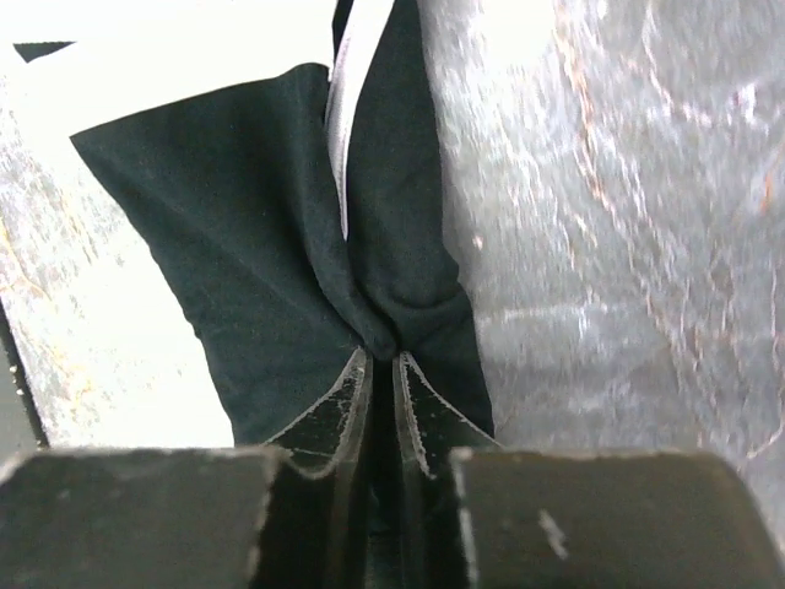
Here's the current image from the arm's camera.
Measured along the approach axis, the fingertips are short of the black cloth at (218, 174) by 4.3 cm.
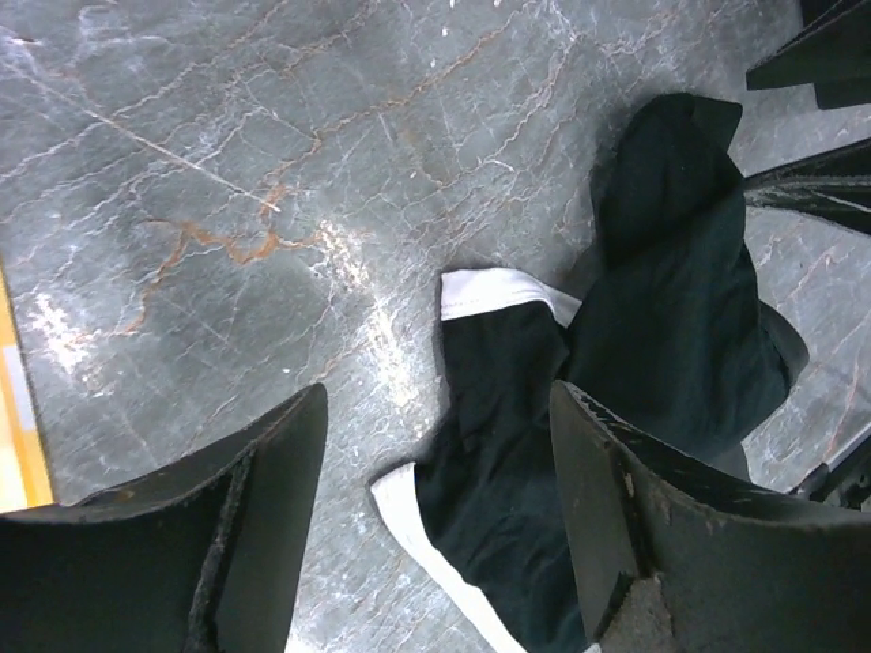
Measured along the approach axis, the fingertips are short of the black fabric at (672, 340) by 4.7 cm.
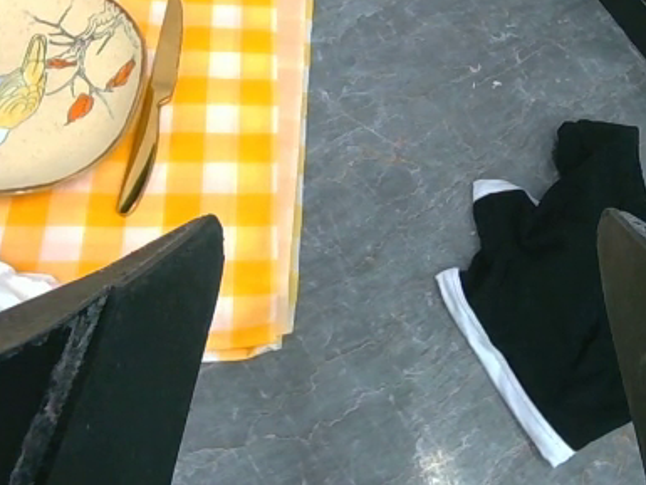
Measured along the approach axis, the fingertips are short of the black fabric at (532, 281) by 15.5 cm.
